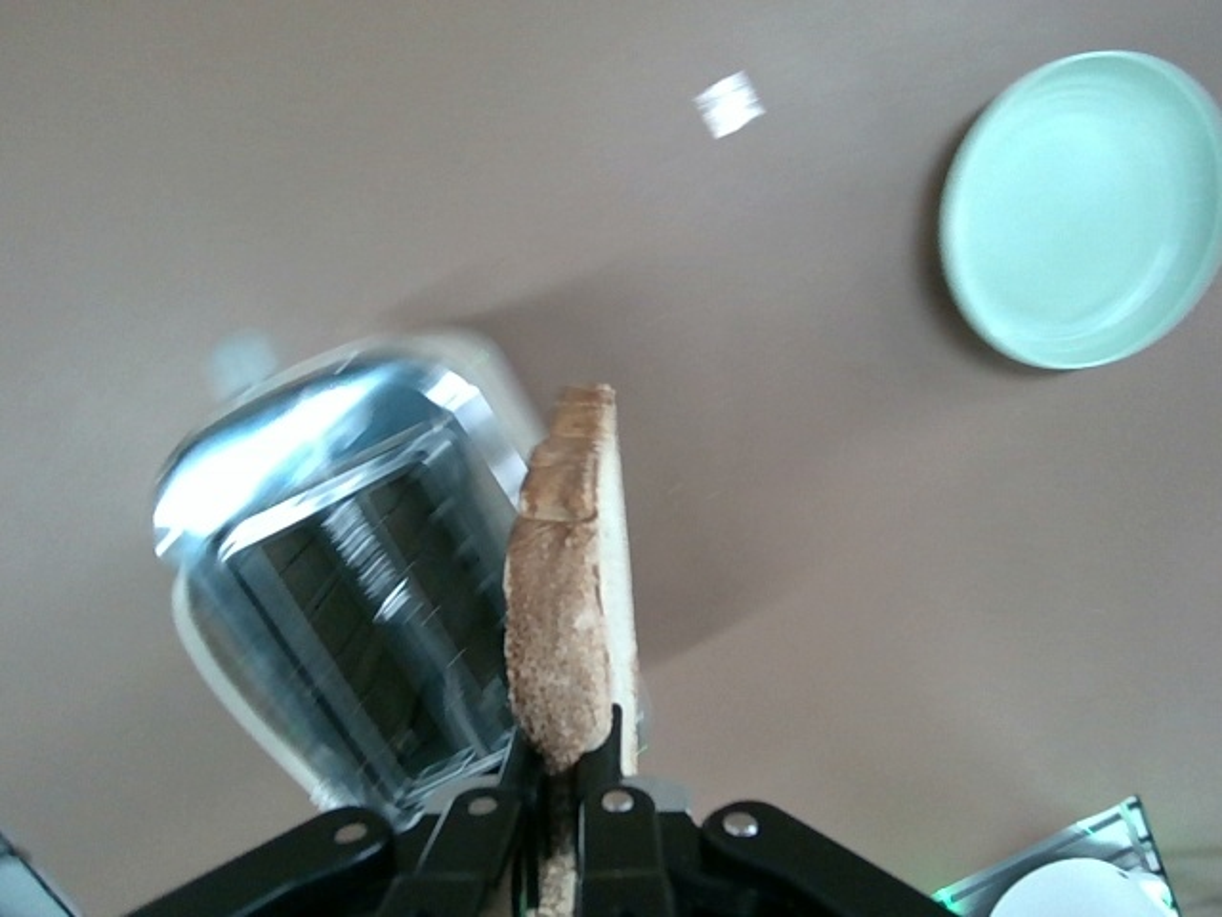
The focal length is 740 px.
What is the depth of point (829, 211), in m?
0.491
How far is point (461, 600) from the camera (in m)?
0.355
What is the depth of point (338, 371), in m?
0.307
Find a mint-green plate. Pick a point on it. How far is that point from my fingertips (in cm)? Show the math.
Where the fingertips would meet: pixel (571, 746), depth ≈ 16.4 cm
Mint-green plate: pixel (1083, 182), depth ≈ 49.8 cm
Ahead = object depth - fingertip depth = 49.8 - 16.4 = 33.4 cm
Right of the fingertips ≈ 32.7 cm
Down from the fingertips ≈ -25.5 cm
Total distance = √(ahead² + right² + down²) = √(33.4² + 32.7² + (-25.5)²) = 53.2 cm
